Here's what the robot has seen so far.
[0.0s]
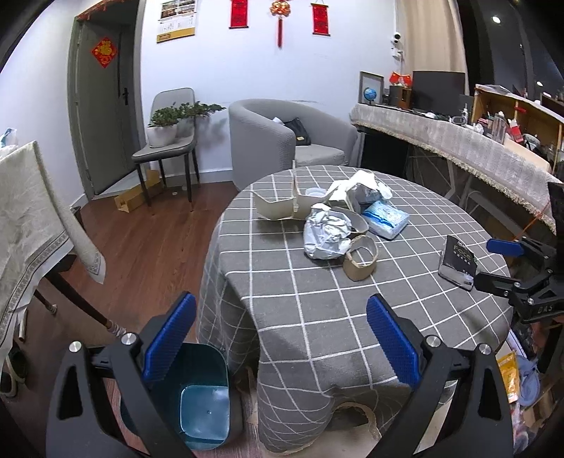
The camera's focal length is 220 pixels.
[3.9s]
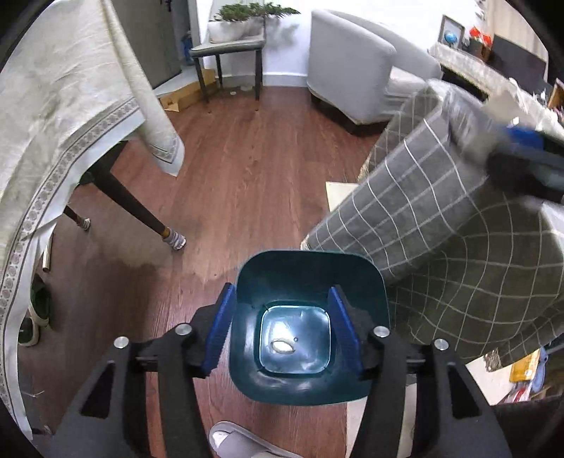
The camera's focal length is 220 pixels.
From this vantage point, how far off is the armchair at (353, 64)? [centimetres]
69.9 cm or so.

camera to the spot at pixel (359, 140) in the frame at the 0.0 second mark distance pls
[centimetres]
I'd estimate 148.2 cm.

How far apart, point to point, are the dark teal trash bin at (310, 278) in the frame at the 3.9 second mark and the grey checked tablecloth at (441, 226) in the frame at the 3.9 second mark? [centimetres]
Just about 26.6 cm.

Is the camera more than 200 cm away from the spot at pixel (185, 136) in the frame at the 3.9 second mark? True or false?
false

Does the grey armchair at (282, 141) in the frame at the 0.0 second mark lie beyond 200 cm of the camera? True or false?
false

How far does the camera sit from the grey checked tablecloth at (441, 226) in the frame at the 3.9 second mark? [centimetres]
It's about 19.6 cm away.

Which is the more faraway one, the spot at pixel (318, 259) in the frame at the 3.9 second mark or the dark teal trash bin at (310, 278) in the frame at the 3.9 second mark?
The farther one is the dark teal trash bin at (310, 278) in the frame at the 3.9 second mark.

